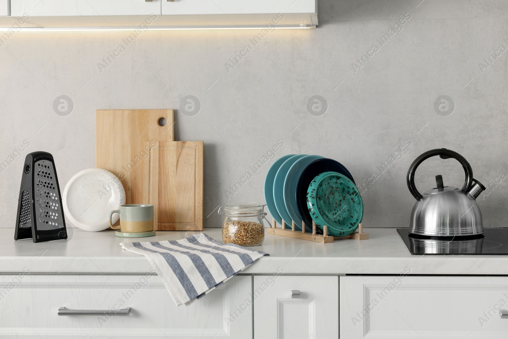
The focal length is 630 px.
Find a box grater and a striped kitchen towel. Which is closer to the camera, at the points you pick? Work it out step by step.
Box grater: at (39, 201), depth: about 160.6 cm
Striped kitchen towel: at (194, 264), depth: about 138.5 cm
Depths: 138.5 < 160.6
Closer to the camera: striped kitchen towel
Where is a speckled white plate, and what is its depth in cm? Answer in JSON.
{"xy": [92, 199], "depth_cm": 177.8}
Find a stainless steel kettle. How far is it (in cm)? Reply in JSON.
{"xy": [446, 202], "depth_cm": 155.7}
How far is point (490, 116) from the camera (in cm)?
176.3
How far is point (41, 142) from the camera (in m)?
1.841
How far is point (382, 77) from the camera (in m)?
1.778
